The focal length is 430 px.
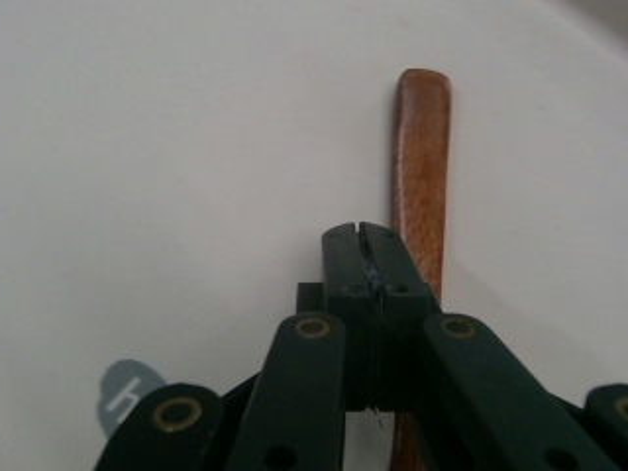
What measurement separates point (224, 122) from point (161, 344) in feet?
0.222

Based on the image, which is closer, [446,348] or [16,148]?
[446,348]

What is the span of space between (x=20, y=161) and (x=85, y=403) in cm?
7.7

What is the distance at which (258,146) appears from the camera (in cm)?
12.9

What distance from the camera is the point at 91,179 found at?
0.423 feet

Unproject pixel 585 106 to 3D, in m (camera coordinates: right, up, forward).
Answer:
(0.082, 0.039, 0.126)

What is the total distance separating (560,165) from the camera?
12.0 cm

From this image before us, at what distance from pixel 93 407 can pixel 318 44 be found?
12.5 cm

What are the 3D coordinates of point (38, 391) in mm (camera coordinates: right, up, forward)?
(-71, -40, 110)

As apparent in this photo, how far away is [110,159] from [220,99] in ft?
0.126

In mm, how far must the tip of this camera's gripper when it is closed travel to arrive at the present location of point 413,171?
31

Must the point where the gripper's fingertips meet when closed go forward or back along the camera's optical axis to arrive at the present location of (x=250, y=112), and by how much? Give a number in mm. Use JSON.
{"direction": "forward", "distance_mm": 20}

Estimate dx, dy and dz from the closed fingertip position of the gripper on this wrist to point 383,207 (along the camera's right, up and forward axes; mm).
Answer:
(9, 14, 8)

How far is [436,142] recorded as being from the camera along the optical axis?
12.2cm

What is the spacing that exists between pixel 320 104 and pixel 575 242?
0.271 ft

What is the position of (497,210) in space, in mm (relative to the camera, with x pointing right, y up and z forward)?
(51, 7, 117)

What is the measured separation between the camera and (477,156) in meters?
0.123

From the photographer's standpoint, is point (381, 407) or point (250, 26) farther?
point (250, 26)

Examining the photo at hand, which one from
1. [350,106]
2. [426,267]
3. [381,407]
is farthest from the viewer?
[350,106]

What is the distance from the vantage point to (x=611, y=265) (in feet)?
0.363

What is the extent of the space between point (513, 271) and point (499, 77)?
62 mm

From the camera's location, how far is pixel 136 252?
0.120 meters

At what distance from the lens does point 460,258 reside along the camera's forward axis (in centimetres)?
11.4

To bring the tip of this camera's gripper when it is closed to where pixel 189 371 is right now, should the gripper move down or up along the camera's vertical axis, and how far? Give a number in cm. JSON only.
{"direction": "down", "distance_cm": 2.8}

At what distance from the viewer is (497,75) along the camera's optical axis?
5.16 inches

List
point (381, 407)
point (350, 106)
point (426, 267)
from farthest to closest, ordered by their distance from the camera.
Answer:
1. point (350, 106)
2. point (426, 267)
3. point (381, 407)
